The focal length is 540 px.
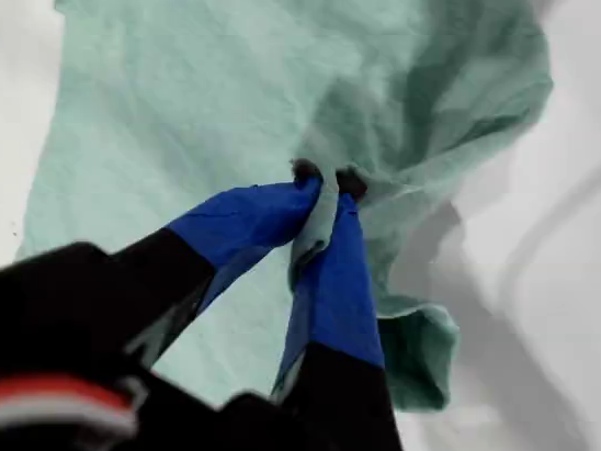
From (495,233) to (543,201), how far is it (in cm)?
2.2

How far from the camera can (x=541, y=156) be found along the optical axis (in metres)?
0.201

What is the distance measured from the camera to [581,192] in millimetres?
198

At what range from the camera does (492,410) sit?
23.7cm

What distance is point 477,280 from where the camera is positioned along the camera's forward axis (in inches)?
8.78

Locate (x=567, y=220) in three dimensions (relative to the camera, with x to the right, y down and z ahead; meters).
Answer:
(0.101, -0.002, 0.202)

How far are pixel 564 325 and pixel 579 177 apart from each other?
0.195 feet

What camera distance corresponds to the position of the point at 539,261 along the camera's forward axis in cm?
21.0

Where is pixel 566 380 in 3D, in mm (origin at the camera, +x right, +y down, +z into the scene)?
(108, 63, 217)

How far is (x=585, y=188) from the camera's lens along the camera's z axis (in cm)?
19.7

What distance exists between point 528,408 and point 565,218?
8.5 centimetres

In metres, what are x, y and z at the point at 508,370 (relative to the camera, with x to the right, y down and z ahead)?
(0.089, 0.062, 0.229)

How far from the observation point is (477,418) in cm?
24.2

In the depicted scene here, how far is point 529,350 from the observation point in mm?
221

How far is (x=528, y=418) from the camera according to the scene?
0.753 feet

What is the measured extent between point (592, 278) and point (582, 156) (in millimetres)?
47

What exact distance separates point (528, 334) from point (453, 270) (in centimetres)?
3.9
